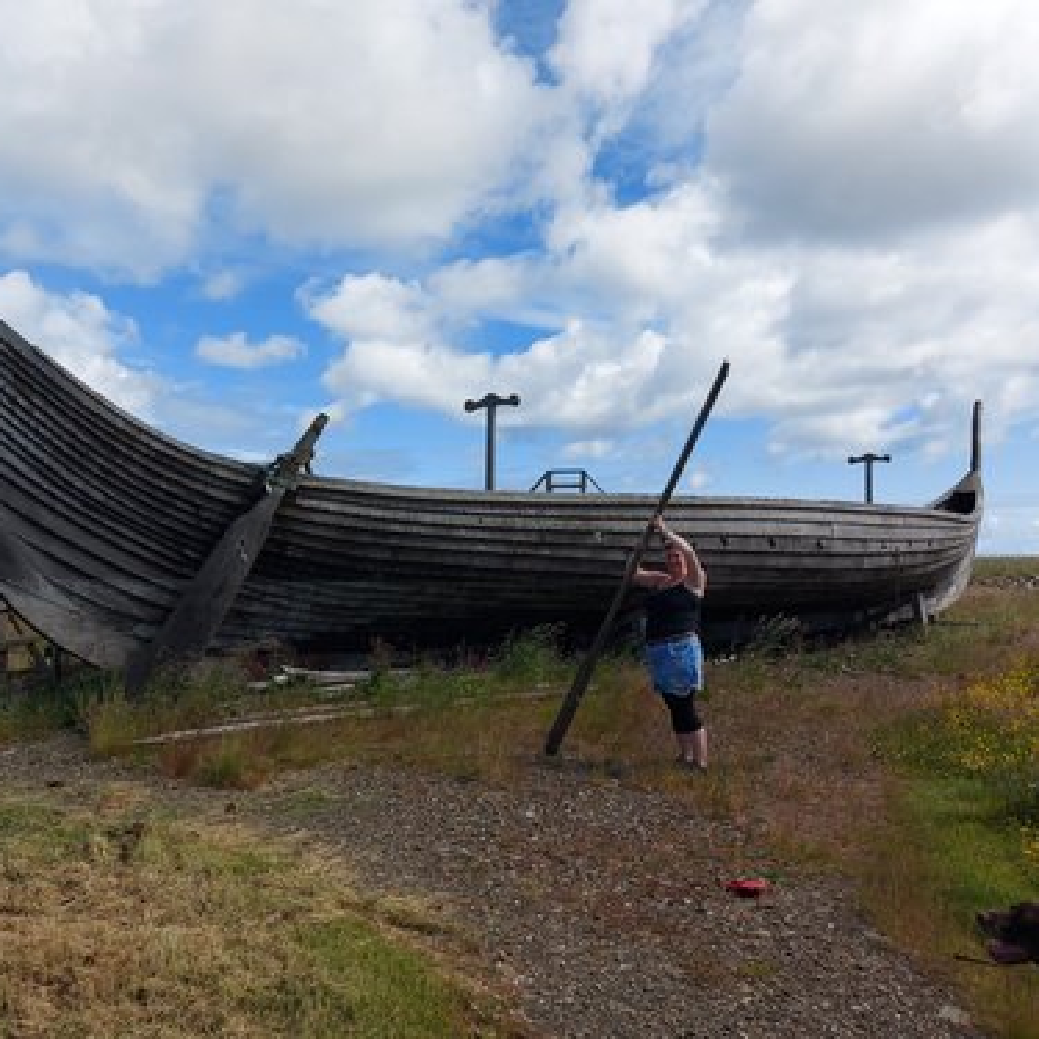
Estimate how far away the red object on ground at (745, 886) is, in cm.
564.1
